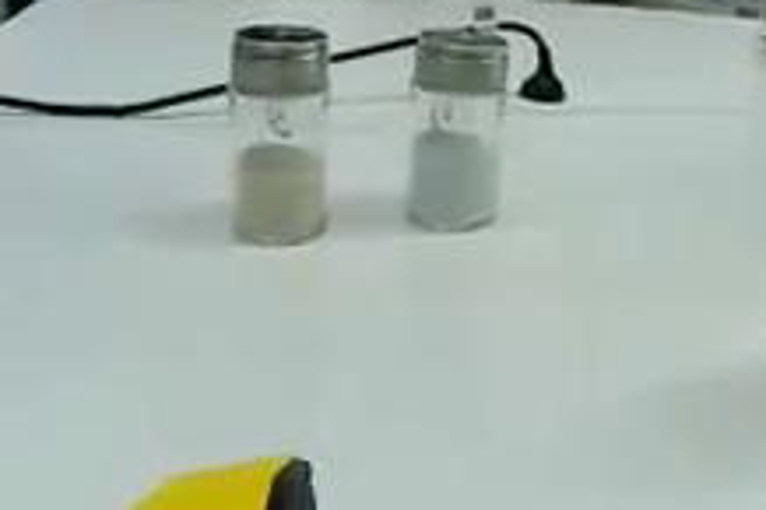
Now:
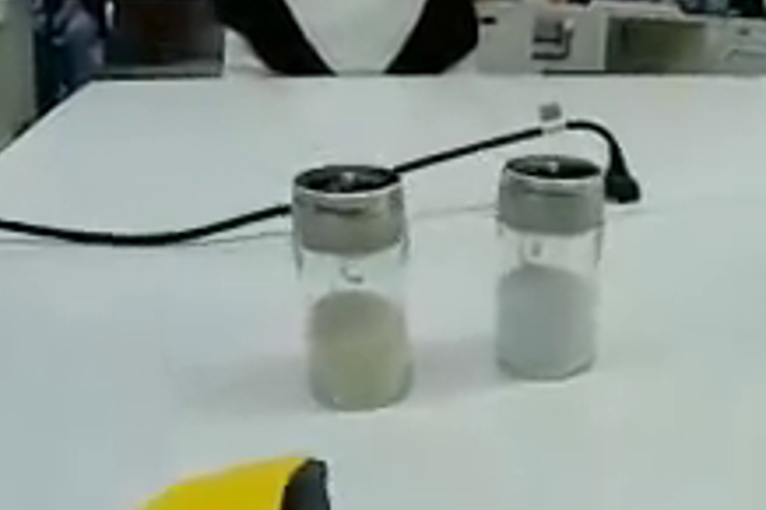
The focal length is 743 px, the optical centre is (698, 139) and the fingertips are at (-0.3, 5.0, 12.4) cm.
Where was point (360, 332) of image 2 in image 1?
[281, 175]
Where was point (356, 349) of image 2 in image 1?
[276, 188]
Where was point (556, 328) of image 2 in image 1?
[461, 185]
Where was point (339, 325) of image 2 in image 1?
[262, 169]
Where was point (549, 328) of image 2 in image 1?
[455, 185]
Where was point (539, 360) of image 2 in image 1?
[443, 213]
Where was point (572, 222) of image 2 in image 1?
[480, 84]
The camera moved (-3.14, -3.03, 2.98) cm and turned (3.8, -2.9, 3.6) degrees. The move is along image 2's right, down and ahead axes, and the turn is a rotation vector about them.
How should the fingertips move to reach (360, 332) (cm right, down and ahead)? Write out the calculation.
In image 1: (281, 175)
Lens distortion: too large to triangulate
Depth ≈ 25.0 cm
Right of the camera ≈ -12.6 cm
Down from the camera ≈ 7.2 cm
From the fingertips = (right, down, depth) − fingertips = (-12.6, 7.2, 25.0) − (-0.3, 5.0, 12.4) = (-12.3, 2.2, 12.6) cm
If I closed now, would that point be between the fingertips? no
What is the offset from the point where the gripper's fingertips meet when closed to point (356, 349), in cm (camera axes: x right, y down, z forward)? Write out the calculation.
In image 1: (276, 188)
Lens distortion: too large to triangulate
Depth ≈ 25.0 cm
Right of the camera ≈ -12.9 cm
Down from the camera ≈ 7.9 cm
From the fingertips = (right, down, depth) − fingertips = (-12.9, 7.9, 25.0) − (-0.3, 5.0, 12.4) = (-12.6, 2.9, 12.6) cm
If I closed now, would that point be between the fingertips? no
